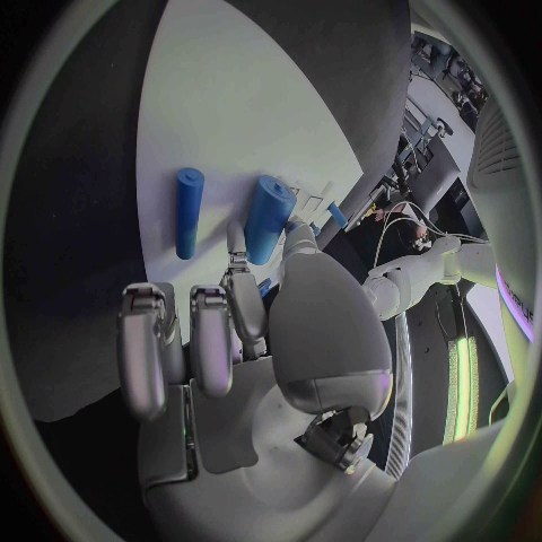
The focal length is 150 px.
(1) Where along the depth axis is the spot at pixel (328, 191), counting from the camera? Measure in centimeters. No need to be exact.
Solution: It's about 21 centimeters away.
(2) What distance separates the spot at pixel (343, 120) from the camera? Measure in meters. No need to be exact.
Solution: Depth: 0.12 meters.
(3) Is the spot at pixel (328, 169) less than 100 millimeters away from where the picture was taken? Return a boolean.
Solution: False
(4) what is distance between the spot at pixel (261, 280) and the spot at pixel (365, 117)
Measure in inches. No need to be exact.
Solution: Best guess: 12 inches.
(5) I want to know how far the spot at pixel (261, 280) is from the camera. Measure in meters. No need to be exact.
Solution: It's about 0.35 meters away.
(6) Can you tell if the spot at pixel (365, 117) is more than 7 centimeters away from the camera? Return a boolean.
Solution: True
